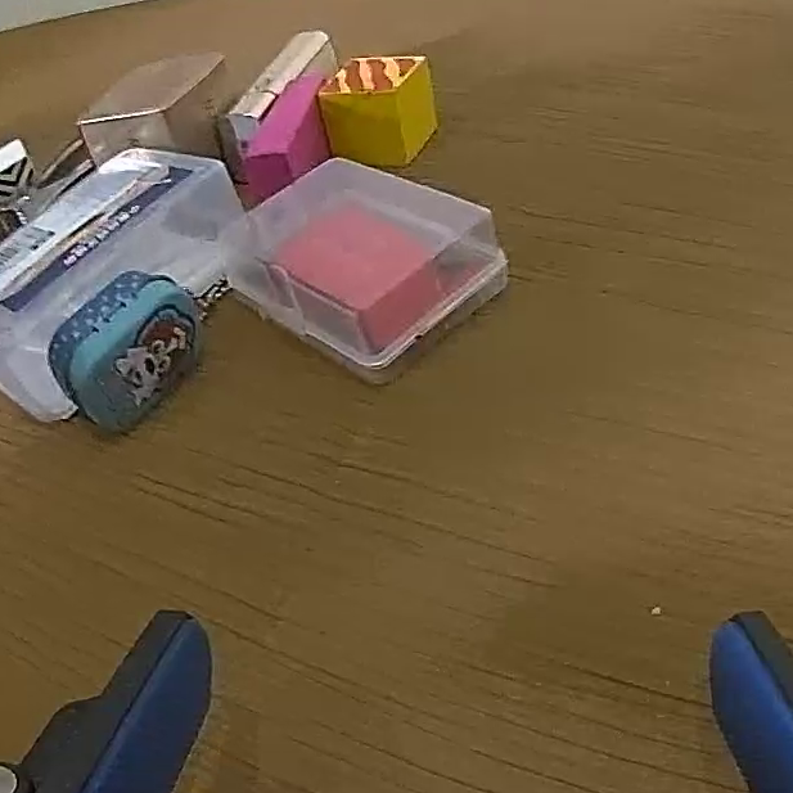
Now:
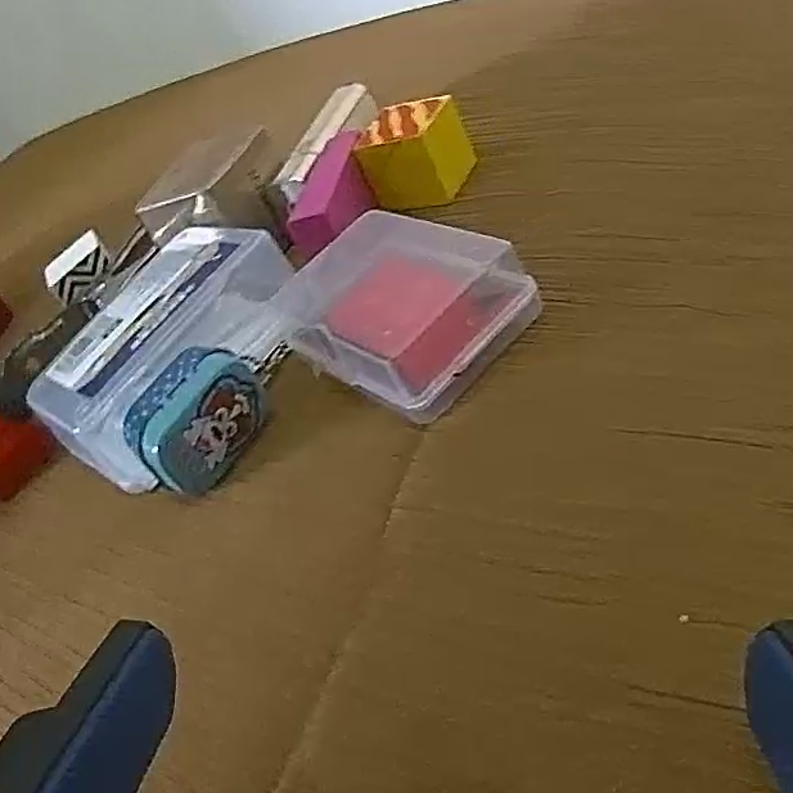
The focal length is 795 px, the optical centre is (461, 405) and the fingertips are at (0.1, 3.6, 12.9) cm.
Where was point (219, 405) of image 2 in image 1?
[157, 336]
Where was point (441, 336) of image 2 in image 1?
[408, 296]
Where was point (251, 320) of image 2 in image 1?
[189, 253]
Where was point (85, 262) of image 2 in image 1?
[9, 171]
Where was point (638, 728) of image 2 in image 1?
[584, 713]
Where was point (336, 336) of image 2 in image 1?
[294, 280]
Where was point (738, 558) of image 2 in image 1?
[690, 553]
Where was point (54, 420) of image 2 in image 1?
out of view
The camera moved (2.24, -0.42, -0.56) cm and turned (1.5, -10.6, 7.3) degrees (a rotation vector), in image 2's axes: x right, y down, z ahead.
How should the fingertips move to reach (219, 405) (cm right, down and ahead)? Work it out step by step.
In image 1: (157, 336)
Lens distortion: too large to triangulate
Estimated depth ≈ 21.2 cm
Right of the camera ≈ -6.7 cm
Down from the camera ≈ 0.0 cm
From the fingertips = (right, down, depth) − fingertips = (-6.7, 0.0, 21.2) − (0.1, 3.6, 12.9) = (-6.8, -3.6, 8.3) cm
Would the fingertips close on that exact spot? no
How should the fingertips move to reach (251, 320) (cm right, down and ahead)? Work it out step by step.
In image 1: (189, 253)
Lens distortion: too large to triangulate
Estimated depth ≈ 24.0 cm
Right of the camera ≈ -6.5 cm
Down from the camera ≈ -2.6 cm
From the fingertips = (right, down, depth) − fingertips = (-6.5, -2.6, 24.0) − (0.1, 3.6, 12.9) = (-6.6, -6.2, 11.1) cm
Would the fingertips close on that exact spot? no
